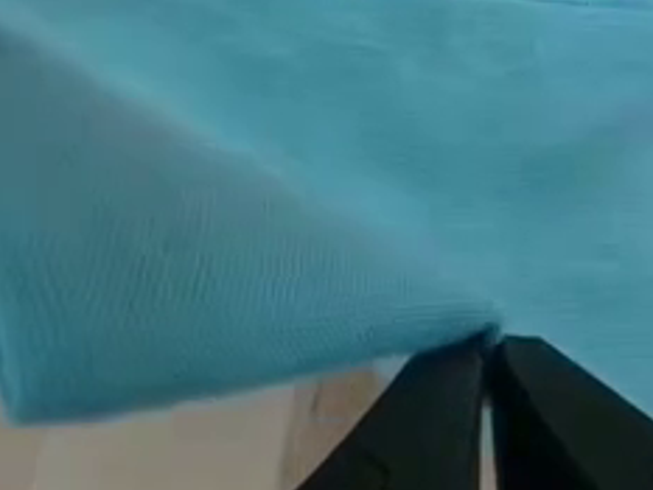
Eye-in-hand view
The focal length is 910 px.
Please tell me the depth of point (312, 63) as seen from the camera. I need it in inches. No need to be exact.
7 inches
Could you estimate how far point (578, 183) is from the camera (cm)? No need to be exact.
19 centimetres
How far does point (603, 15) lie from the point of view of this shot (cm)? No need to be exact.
19 centimetres
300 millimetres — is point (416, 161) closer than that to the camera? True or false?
True
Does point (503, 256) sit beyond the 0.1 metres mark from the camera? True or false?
True
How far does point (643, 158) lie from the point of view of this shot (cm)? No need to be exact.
19 centimetres
